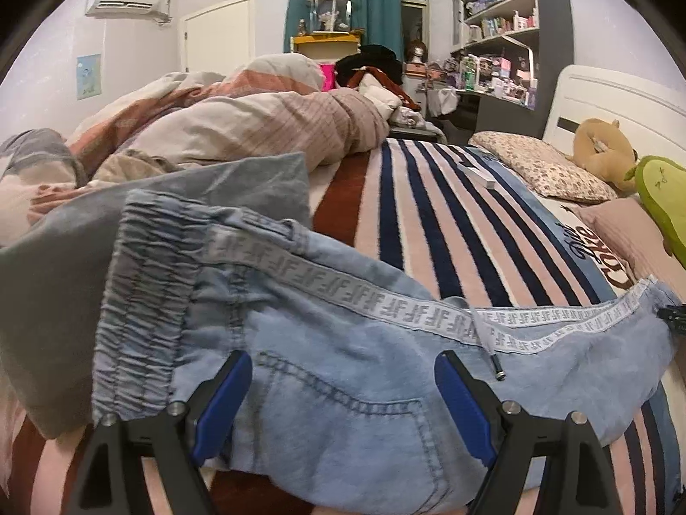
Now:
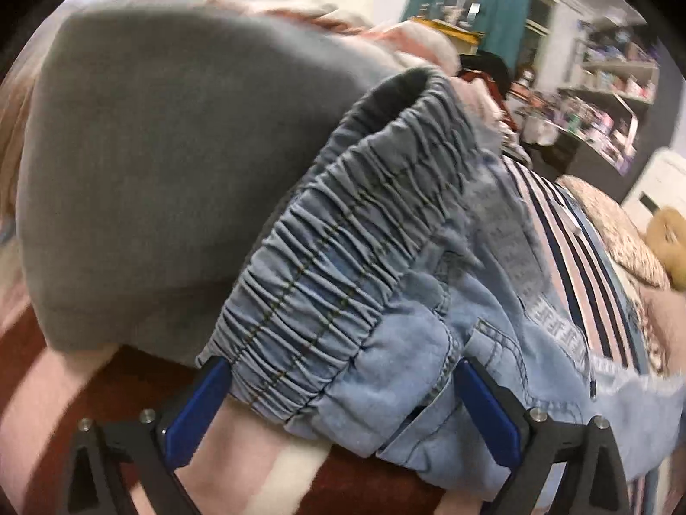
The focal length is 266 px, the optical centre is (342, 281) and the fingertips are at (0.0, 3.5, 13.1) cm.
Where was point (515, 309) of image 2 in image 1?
[323, 323]
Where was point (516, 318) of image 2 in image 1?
[331, 330]
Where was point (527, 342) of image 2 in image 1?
[355, 348]
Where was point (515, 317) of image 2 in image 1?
[329, 330]
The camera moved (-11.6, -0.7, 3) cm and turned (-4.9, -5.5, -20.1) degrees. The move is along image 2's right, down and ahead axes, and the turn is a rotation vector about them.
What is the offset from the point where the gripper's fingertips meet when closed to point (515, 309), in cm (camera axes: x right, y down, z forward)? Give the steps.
Same point in image 1: (323, 323)
Lens distortion: too large to triangulate
Estimated depth ≈ 14.0 cm
Right of the camera ≈ 10.7 cm
Down from the camera ≈ 1.7 cm
Offset = (right, down, depth) - fingertips = (10.7, 1.7, 14.0) - (0.0, 3.5, 13.1) = (10.7, -1.8, 0.9) cm
Between the fingers? no
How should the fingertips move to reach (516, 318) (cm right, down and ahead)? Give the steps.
Same point in image 1: (331, 330)
Lens distortion: too large to triangulate
Estimated depth ≈ 14.1 cm
Right of the camera ≈ 11.0 cm
Down from the camera ≈ 2.4 cm
Offset = (right, down, depth) - fingertips = (11.0, 2.4, 14.1) - (0.0, 3.5, 13.1) = (11.0, -1.1, 1.0) cm
Between the fingers? no
